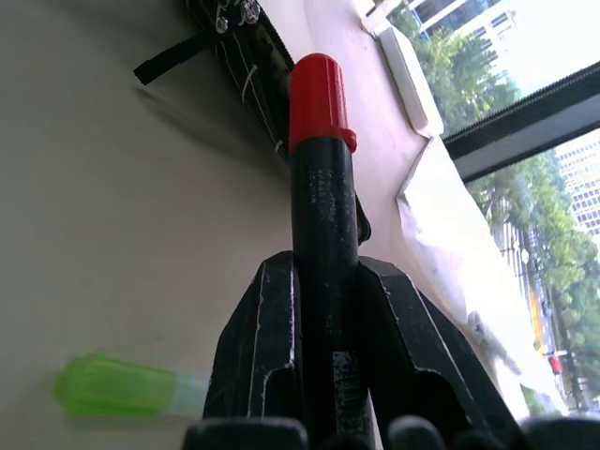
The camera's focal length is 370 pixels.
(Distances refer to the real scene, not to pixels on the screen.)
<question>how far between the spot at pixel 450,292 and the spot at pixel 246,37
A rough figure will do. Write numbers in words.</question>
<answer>Thirty centimetres.</answer>
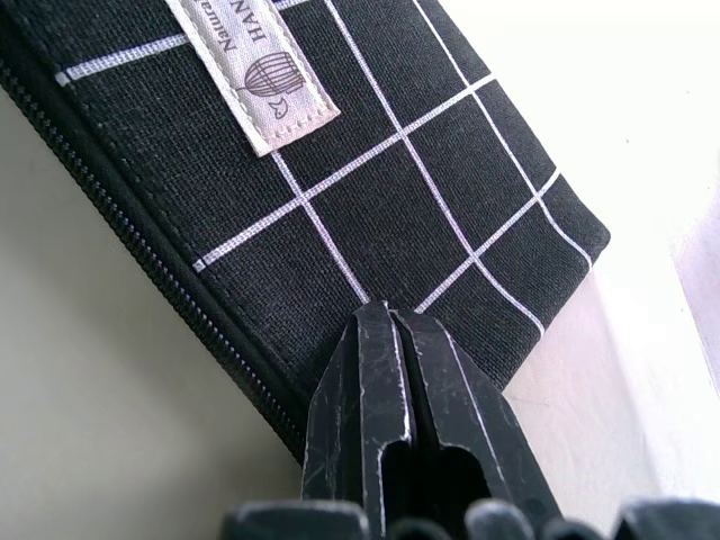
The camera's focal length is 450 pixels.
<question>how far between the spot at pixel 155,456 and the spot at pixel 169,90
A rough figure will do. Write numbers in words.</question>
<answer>Seven centimetres.</answer>
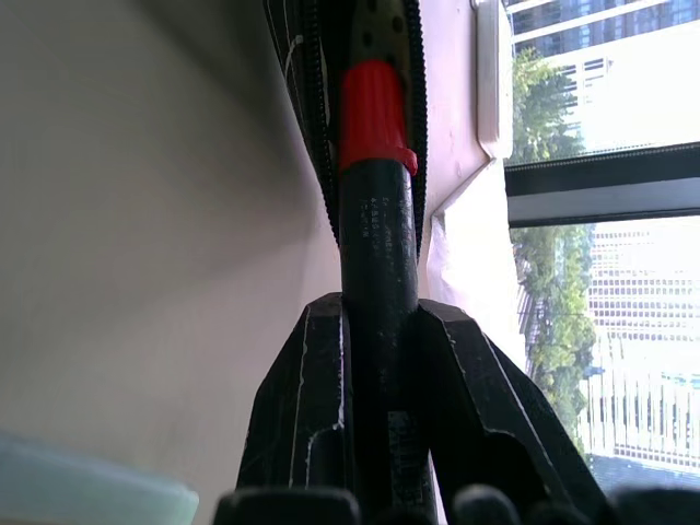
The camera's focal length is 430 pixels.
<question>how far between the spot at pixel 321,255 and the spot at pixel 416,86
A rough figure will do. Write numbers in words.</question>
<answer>Ten centimetres.</answer>
